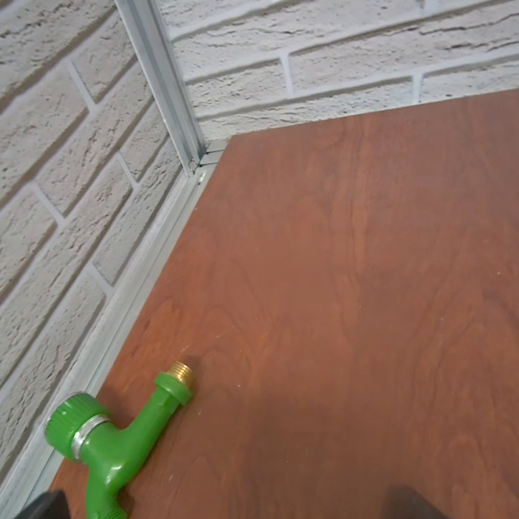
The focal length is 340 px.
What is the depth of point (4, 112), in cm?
27.0
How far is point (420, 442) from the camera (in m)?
0.182
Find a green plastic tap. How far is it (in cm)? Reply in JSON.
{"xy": [114, 441], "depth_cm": 21.5}
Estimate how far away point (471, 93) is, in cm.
36.1
